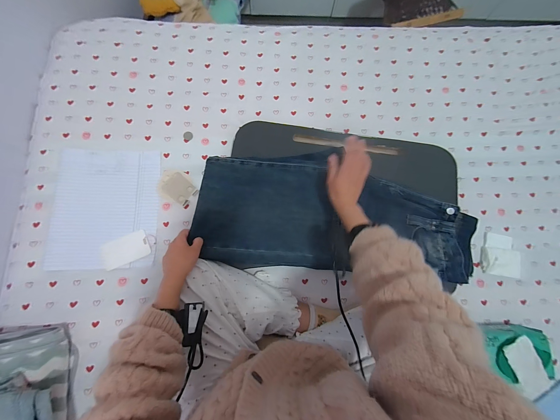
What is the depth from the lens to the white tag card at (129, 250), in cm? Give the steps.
Edge pixels: (101, 260), (149, 241)
Actual span across the line of sight ≈ 12.3 cm
Apparent span = √((149 − 101)² + (260 − 241)²) = 52 px
Focal length ≈ 240 px
Depth = focal length × actual span / apparent span = 240 × 12.3 / 52 = 56.8 cm
